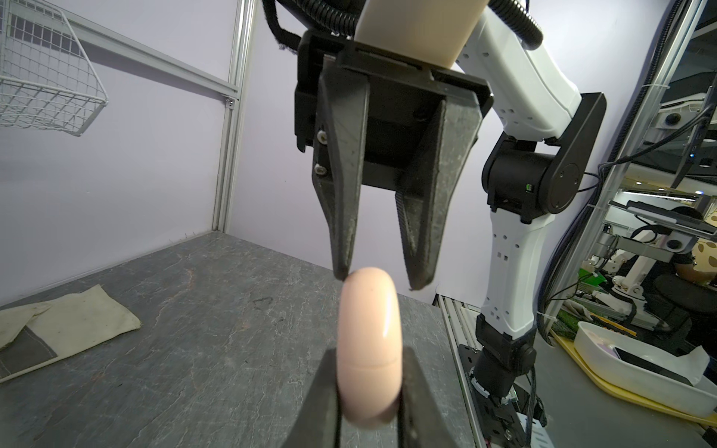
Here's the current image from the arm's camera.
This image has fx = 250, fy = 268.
what depth is the spot at pixel (253, 298) at
[1] 0.522 m [2] 2.898 m [3] 0.924 m [4] 1.637 m
=> [1]
Which of these two is further from the camera: the spot at pixel (459, 379), the spot at pixel (532, 162)?
[1] the spot at pixel (532, 162) [2] the spot at pixel (459, 379)
=> [2]
Depth comparison between the spot at pixel (234, 360) and the spot at pixel (164, 385): which is farther?
[1] the spot at pixel (164, 385) [2] the spot at pixel (234, 360)
=> [2]
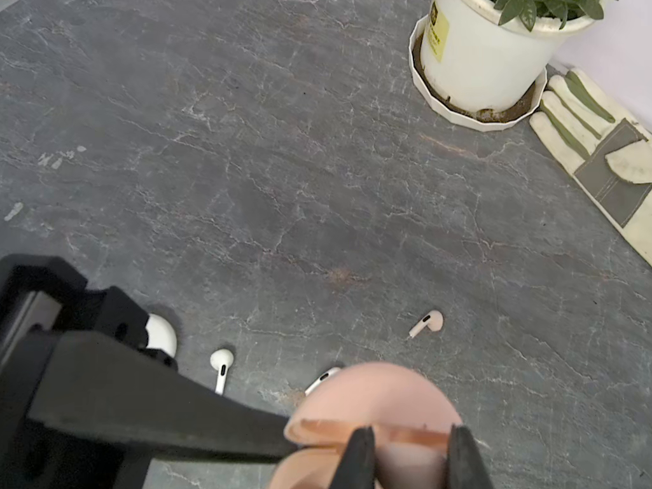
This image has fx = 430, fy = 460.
what depth is the spot at pixel (33, 120) at
[1] 0.438 m [2] 4.003 m [3] 0.916 m [4] 1.915 m
=> [1]
Which of these two is further from the camera: the spot at pixel (51, 486), the spot at pixel (547, 250)?
[1] the spot at pixel (547, 250) [2] the spot at pixel (51, 486)
=> [1]
Depth comparison between the spot at pixel (397, 40) and the spot at pixel (137, 187): which is farther?
[1] the spot at pixel (137, 187) [2] the spot at pixel (397, 40)
=> [2]
